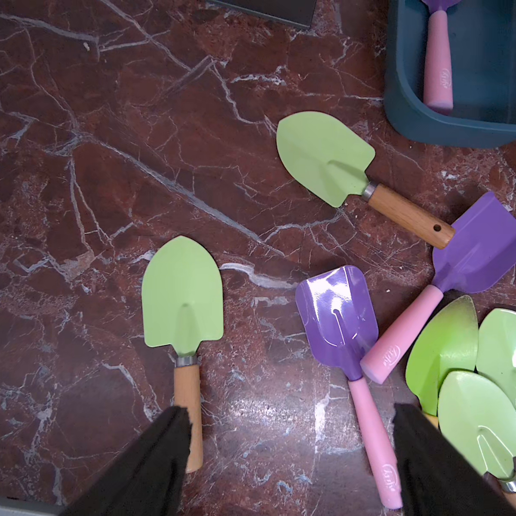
Input: Find: distance between gripper tips and the wood-handled shovel @ <180, 282>. (in cm) Answer in JSON.
Output: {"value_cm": 21.0}
